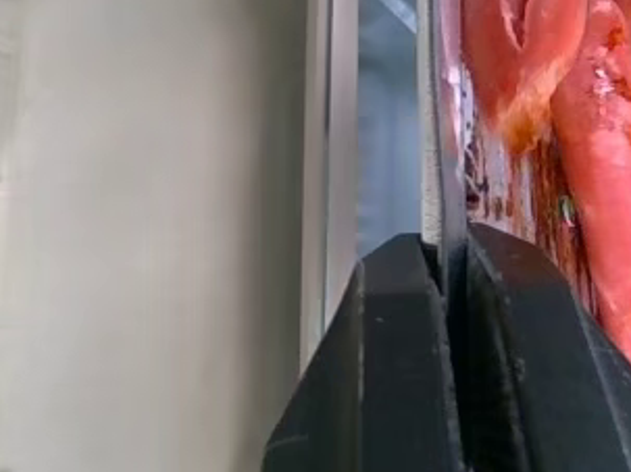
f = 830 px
<question>Is point column 400, row 327 set back farther from the camera than point column 536, row 208?</question>
<answer>Nope</answer>
<question>Which one is less deep in the scene, point column 594, row 11 or point column 582, row 437? Tell me briefly.</question>
<answer>Going with point column 582, row 437.</answer>
<question>camera to point column 604, row 277 distance pls
No need to be exact. Tell me briefly.</question>
<answer>Close to 5 in.</answer>
